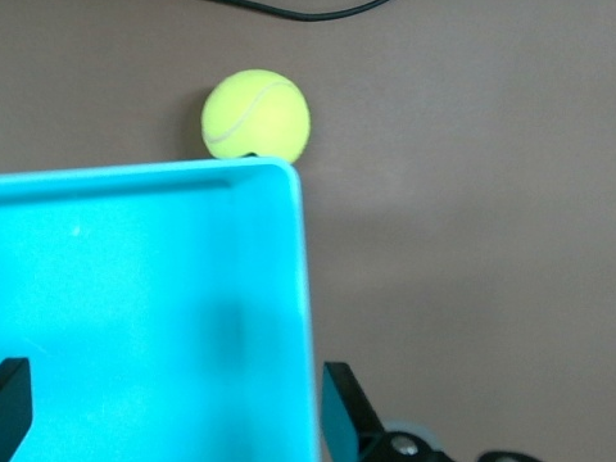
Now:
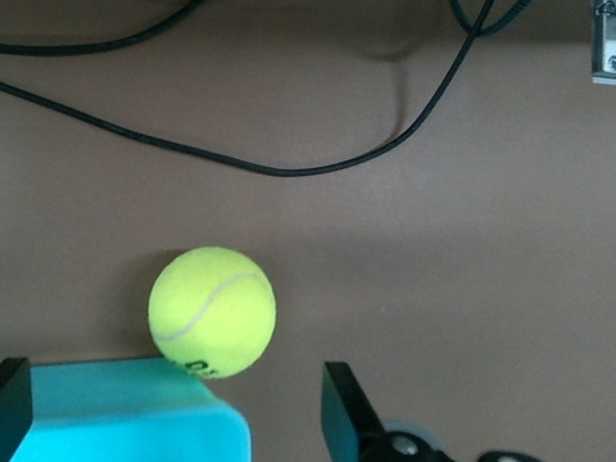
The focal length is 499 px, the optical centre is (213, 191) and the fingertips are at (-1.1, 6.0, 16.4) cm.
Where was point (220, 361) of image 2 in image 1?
[267, 150]
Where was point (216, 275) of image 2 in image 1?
[259, 82]
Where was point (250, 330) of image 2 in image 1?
[291, 125]
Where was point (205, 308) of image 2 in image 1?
[252, 106]
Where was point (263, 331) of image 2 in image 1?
[301, 130]
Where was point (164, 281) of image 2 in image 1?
[214, 95]
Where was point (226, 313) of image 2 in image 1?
[270, 109]
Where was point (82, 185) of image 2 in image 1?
[135, 33]
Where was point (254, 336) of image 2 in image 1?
[295, 132]
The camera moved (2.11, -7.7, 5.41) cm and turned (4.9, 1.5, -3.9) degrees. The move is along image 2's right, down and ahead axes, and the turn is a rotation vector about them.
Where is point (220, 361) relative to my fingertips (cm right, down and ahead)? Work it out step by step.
In image 1: (267, 150)
Lens distortion: small
Corrected for the turn = (267, 150) rotated by (-4.9, -1.5, 3.9) degrees = (255, 196)
Parallax in y = 196 - 361 = -165 px
Pixels from centre = 196 - 191 = 5 px
Depth = (focal length * move down - pixels from centre * move ahead) / parallax = (499 * (-7.7) - 5 * 5.41) / (-165) = (-3842.3 - 27.05) / (-165) = -3869.35 / (-165) = 23.5 cm
Right of the camera = (x - centre x) * depth / focal length = (220 - 213) * 23.5 / 499 = 0.3 cm
Down from the camera = (y - centre y) * depth / focal length = (361 - 191) * 23.5 / 499 = 8.0 cm
Offset = (right, down, depth) - fingertips = (0.3, 8.0, 23.5) - (-1.1, 6.0, 16.4) = (1.4, 2.0, 7.1) cm
Between the fingers? no
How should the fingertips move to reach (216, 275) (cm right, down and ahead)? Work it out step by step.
In image 1: (259, 82)
Lens distortion: small
Corrected for the turn = (259, 82) rotated by (-4.9, -1.5, 3.9) degrees = (251, 129)
Parallax in y = 129 - 275 = -146 px
Pixels from centre = 129 - 191 = -62 px
Depth = (focal length * move down - pixels from centre * move ahead) / parallax = (499 * (-7.7) - (-62) * 5.41) / (-146) = (-3842.3 - (-335.42)) / (-146) = -3506.88 / (-146) = 24.0 cm
Right of the camera = (x - centre x) * depth / focal length = (216 - 213) * 24.0 / 499 = 0.1 cm
Down from the camera = (y - centre y) * depth / focal length = (275 - 191) * 24.0 / 499 = 4.0 cm
Offset = (right, down, depth) - fingertips = (0.1, 4.0, 24.0) - (-1.1, 6.0, 16.4) = (1.2, -2.0, 7.6) cm
Between the fingers? no
